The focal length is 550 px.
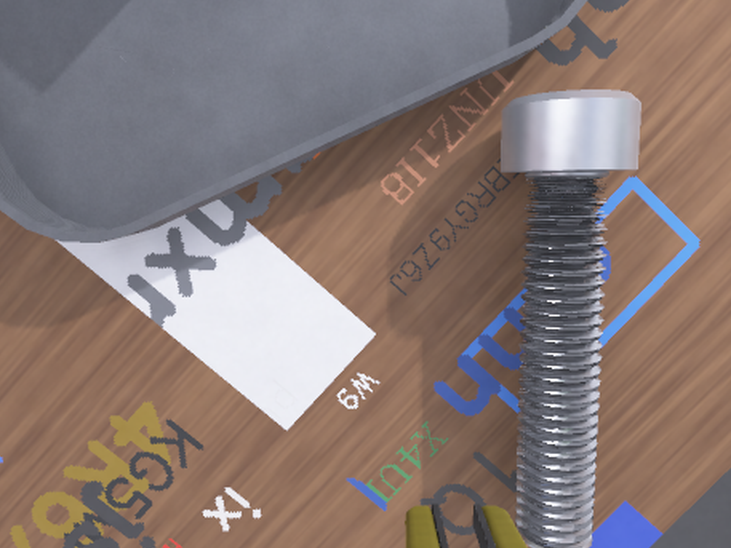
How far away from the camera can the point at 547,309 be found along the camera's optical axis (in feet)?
0.434

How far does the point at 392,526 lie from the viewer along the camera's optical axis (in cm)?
16.3

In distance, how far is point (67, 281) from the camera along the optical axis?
14.8 centimetres

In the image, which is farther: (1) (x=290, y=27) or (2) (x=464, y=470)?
(2) (x=464, y=470)

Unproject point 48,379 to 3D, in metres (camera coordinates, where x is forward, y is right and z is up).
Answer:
(0.152, -0.087, -0.029)

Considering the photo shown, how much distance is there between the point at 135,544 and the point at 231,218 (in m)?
0.099

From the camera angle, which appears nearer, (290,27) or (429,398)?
(290,27)

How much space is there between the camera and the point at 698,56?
0.145 meters

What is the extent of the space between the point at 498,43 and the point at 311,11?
48 mm

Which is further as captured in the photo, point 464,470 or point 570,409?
point 464,470

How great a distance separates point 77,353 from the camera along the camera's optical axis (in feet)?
0.495

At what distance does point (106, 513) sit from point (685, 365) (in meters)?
0.171

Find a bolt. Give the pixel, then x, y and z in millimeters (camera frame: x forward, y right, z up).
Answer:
[563, 301], at (130, 47, -6)

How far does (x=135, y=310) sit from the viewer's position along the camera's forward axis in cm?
15.0

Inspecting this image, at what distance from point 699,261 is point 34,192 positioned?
0.588 feet

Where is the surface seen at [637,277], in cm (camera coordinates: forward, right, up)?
(15.4, 7.6, -0.1)

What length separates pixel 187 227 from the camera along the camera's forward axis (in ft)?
0.481

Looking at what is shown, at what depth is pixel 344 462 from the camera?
0.521ft
